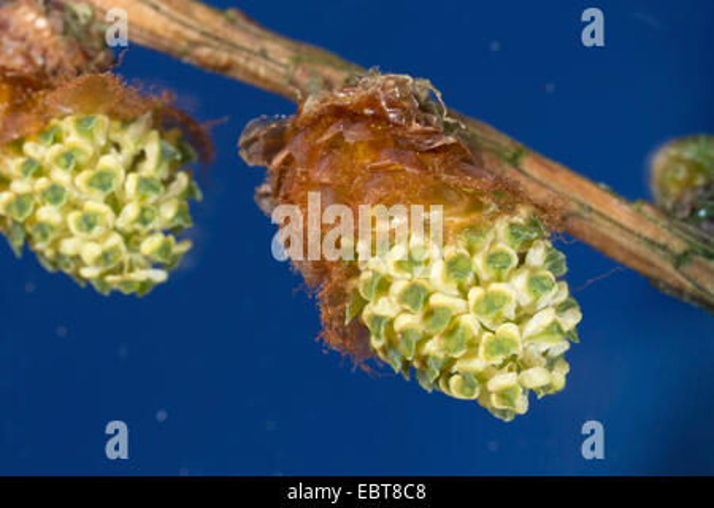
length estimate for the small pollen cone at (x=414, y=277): 1.0 cm.
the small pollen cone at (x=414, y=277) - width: 0.6 cm.
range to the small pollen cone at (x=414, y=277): 3.2 cm.
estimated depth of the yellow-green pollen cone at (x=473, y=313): 3.2 cm.
